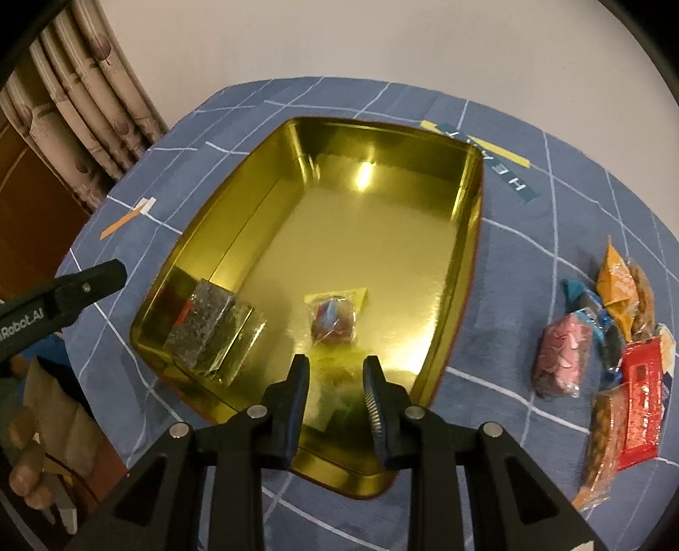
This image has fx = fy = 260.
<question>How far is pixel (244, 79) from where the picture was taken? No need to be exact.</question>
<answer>The z-distance from the camera to pixel (244, 79) is 40 centimetres.</answer>
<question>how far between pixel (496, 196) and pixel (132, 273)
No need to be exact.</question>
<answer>Between pixel (496, 196) and pixel (132, 273), the distance is 37 centimetres.</answer>
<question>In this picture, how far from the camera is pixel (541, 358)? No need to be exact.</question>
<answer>The estimated depth of pixel (541, 358) from the camera is 12 centimetres.</answer>
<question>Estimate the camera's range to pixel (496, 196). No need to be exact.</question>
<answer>By my estimate, pixel (496, 196) is 19 centimetres from the camera.</answer>
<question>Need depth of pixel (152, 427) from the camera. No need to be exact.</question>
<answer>In camera coordinates, pixel (152, 427) has a depth of 15 centimetres.</answer>
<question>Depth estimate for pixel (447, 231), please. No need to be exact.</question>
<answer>Pixel (447, 231) is at a depth of 18 centimetres.</answer>
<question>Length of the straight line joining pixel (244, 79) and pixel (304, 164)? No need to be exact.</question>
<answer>Going straight from pixel (244, 79) to pixel (304, 164) covers 42 centimetres.</answer>
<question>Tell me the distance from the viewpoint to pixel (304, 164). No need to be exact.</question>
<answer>Along the camera's viewing axis, pixel (304, 164) is 23 centimetres out.</answer>
